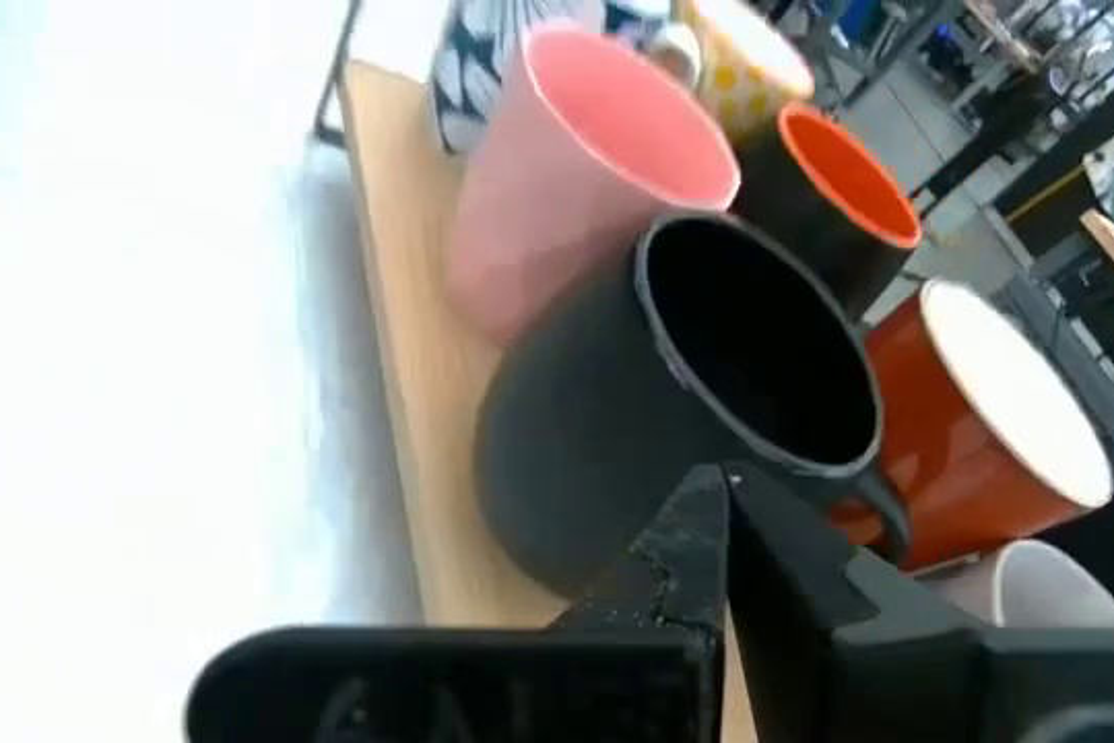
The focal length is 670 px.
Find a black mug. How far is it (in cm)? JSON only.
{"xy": [671, 358], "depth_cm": 14.2}
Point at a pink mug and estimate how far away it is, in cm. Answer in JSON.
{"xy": [597, 166], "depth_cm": 19.4}
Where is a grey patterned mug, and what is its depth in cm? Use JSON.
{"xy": [459, 81], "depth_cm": 27.7}
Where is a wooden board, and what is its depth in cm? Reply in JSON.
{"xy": [477, 591], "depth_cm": 20.4}
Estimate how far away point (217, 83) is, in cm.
31.6
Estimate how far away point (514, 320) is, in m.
0.247
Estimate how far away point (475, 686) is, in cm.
3.5
